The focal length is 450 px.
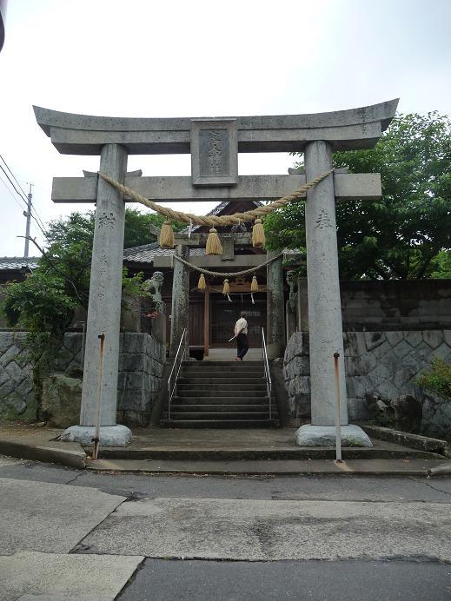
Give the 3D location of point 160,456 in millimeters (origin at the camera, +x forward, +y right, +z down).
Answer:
(6121, -894, 2139)

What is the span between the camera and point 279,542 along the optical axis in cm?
304

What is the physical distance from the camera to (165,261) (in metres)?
14.6

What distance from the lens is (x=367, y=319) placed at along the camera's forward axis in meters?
9.73

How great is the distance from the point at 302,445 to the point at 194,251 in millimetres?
13385

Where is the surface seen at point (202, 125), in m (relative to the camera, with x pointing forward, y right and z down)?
(7.73, -0.39, -3.03)

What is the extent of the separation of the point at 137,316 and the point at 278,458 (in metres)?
4.34

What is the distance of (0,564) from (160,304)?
868cm

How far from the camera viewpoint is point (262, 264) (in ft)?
44.1

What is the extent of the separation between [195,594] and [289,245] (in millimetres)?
9283

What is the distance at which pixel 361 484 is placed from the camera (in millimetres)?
5051

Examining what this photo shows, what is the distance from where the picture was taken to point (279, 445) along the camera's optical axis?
671 cm

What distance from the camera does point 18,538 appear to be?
3.05 meters

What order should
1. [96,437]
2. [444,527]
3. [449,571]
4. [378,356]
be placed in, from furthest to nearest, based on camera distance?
[378,356] > [96,437] > [444,527] > [449,571]

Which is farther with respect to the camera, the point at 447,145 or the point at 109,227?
the point at 447,145

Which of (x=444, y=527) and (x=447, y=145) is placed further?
(x=447, y=145)

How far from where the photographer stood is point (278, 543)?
302cm

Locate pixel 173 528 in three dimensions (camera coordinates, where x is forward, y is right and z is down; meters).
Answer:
(3.32, -0.39, 1.70)

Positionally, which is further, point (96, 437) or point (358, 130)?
point (358, 130)

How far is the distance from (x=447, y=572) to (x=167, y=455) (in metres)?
4.13

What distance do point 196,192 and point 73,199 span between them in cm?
211

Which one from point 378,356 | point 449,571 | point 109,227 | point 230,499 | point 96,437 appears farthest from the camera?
point 378,356

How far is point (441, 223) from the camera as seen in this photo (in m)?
8.90
